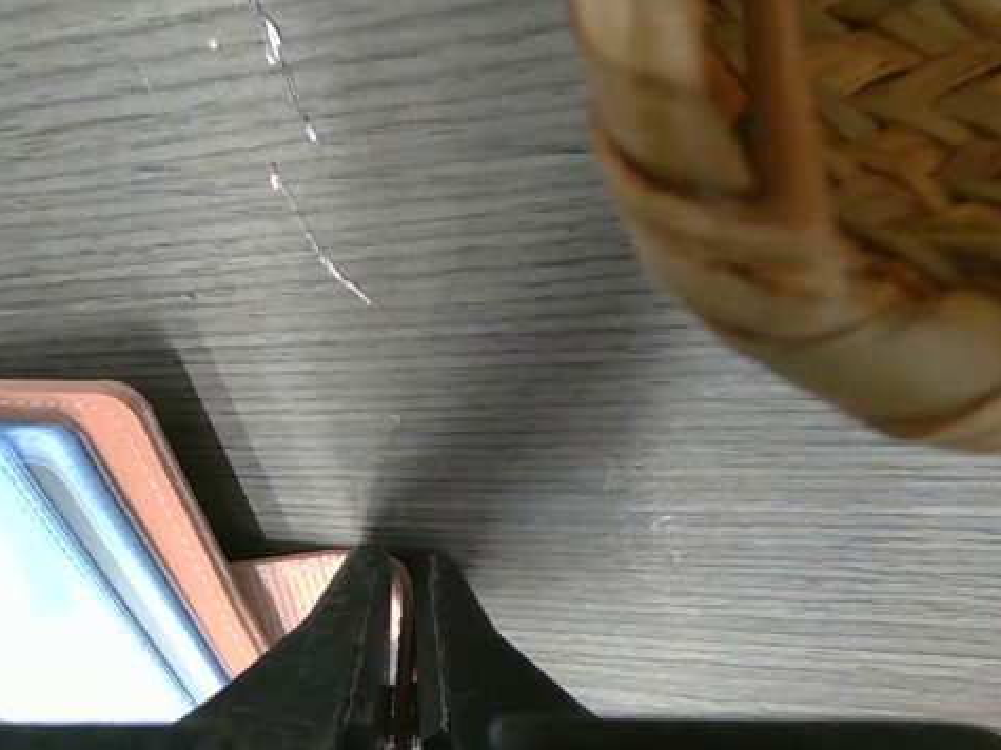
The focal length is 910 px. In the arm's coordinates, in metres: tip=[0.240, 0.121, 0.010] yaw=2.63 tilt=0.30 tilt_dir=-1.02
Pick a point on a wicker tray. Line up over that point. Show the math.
Wicker tray: pixel (959, 161)
Where the gripper would land: (406, 564)
Offset right in the image ≈ 0.047 m
Offset up in the image ≈ 0.090 m
Image right, in the arm's axes = (cos(yaw), sin(yaw)) = (cos(2.63), sin(2.63)) = (-0.872, 0.490)
Image up, in the arm's axes = (-sin(yaw), cos(yaw)) = (-0.490, -0.872)
Move = offset right × image right + offset up × image up = 0.047 × (-0.872, 0.490) + 0.090 × (-0.490, -0.872) = (-0.085, -0.055) m
Goal = tip + move = (0.240, 0.121) + (-0.085, -0.055) = (0.155, 0.066) m
Length of the move = √((-0.085)² + (-0.055)²) = 0.101 m
Lined up already (within 0.02 m)? 0.101 ≥ 0.02, so no
